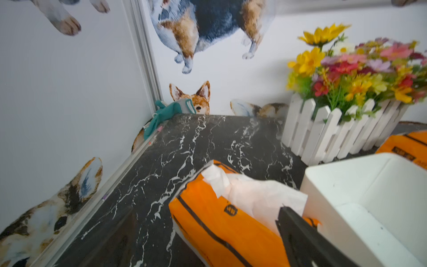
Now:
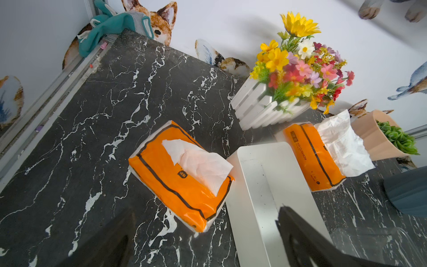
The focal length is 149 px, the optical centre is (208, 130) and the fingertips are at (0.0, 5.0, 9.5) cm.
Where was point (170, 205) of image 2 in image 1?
out of view
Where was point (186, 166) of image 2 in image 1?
[236, 203]
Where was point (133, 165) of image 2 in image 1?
[173, 211]
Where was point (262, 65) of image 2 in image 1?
[296, 73]
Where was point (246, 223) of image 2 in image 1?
out of view
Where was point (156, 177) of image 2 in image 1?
[199, 222]
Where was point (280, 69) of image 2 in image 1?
[320, 66]
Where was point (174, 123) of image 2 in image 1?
[216, 161]
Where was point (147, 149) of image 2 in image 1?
[188, 188]
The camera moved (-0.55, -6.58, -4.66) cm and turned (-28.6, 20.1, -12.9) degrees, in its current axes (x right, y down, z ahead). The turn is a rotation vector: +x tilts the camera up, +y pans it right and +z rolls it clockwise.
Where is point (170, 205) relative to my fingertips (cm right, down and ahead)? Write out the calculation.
In image 1: out of view, so can't triangulate
Depth ≈ 21.4 cm
Right of the camera ≈ -5.4 cm
Down from the camera ≈ 10.1 cm
From the fingertips = (right, down, depth) - fingertips = (-5.4, 10.1, 21.4) - (0.0, 5.0, 9.5) = (-5.4, 5.1, 11.9) cm
Between the fingers? no
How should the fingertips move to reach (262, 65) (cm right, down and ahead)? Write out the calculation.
In image 1: (296, 73)
Lens distortion: small
Without the rotation = (296, 73) rotated by (28.6, -20.1, 12.9) degrees = (272, 2)
Disparity in y = 2 - 65 = -63 px
Pixels from centre = 2 - 130 = -128 px
Depth = (focal length · move down - pixels from centre · move ahead) / disparity = (149 · (-6.58) - (-128) · (-4.66)) / (-63) = (-980.42 - 596.48) / (-63) = -1576.9 / (-63) = 25.0 cm
Right of the camera ≈ 9.1 cm
Down from the camera ≈ -10.2 cm
From the fingertips = (right, down, depth) - fingertips = (9.1, -10.2, 25.0) - (0.0, 5.0, 9.5) = (9.1, -15.2, 15.5) cm
Between the fingers? no
